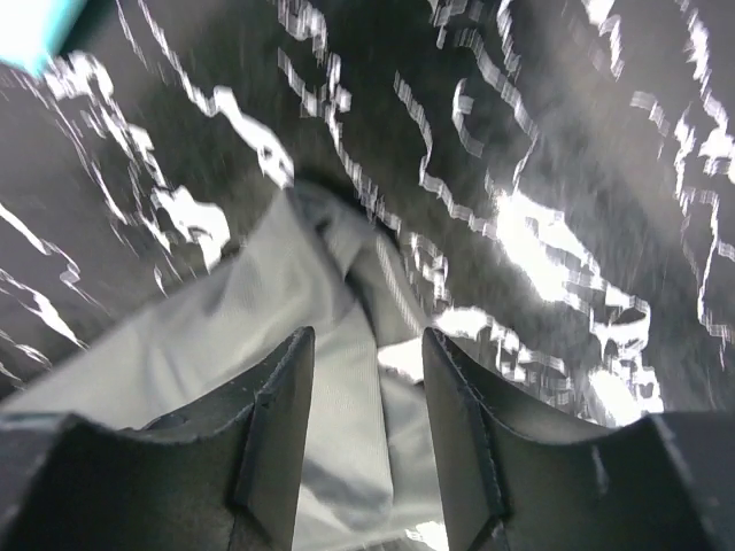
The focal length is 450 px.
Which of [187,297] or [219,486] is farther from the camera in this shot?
[187,297]

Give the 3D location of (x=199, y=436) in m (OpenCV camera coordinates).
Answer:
(-0.024, 0.021, 0.061)

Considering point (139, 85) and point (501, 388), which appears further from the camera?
point (139, 85)

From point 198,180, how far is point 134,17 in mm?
70

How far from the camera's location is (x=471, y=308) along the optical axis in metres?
0.222

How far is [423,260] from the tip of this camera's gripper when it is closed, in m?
0.076

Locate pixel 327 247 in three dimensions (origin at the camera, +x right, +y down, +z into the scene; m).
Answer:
(-0.020, -0.015, 0.202)

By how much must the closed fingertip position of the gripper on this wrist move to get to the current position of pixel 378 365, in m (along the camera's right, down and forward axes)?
(0.005, 0.027, 0.098)

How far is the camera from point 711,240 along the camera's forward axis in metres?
0.190

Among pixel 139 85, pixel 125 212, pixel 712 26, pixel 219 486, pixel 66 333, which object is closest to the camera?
pixel 219 486

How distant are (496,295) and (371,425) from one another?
0.111 meters

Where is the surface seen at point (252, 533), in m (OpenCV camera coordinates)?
(-0.020, 0.043, 0.076)

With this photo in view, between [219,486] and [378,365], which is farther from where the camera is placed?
[378,365]

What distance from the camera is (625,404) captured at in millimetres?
234

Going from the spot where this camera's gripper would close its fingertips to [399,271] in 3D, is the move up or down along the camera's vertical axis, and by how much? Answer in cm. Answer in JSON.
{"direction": "up", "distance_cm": 2.4}

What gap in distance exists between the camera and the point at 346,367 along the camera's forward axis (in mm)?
245

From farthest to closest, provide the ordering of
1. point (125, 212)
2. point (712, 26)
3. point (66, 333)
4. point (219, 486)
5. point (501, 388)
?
point (66, 333)
point (125, 212)
point (712, 26)
point (501, 388)
point (219, 486)

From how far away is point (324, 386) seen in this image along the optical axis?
251 mm

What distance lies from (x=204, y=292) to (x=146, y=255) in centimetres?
3.6

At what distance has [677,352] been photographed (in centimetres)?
21.6

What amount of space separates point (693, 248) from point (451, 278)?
104 millimetres

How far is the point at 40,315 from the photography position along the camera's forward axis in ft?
0.884

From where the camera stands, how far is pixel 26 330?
0.908 ft

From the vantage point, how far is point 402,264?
21.7 centimetres

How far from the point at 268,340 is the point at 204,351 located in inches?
1.85

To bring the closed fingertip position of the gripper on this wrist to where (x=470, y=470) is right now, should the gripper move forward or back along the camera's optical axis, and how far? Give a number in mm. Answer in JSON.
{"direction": "back", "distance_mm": 68}

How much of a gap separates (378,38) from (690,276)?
16.9cm
